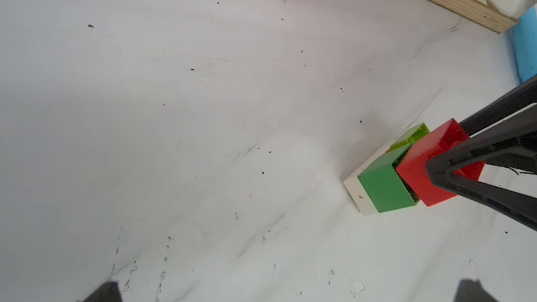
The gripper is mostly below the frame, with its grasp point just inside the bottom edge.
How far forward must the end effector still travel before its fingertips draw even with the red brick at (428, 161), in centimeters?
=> In the pointing direction, the distance still to close between the jaws and the red brick at (428, 161) is 10.3 centimeters.
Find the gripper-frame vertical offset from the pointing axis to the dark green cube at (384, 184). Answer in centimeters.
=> In the gripper's own frame, the vertical correction needed to align with the dark green cube at (384, 184) is 6.9 centimeters down.
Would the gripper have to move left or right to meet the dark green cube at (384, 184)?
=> With respect to the fingers, the dark green cube at (384, 184) is located on the right.
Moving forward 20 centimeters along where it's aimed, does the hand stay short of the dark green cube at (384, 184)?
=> No
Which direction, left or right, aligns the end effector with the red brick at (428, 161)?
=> Relative to my fingers, the red brick at (428, 161) is on my right.
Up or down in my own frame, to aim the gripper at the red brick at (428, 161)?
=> In the gripper's own frame, the vertical direction toward the red brick at (428, 161) is down.
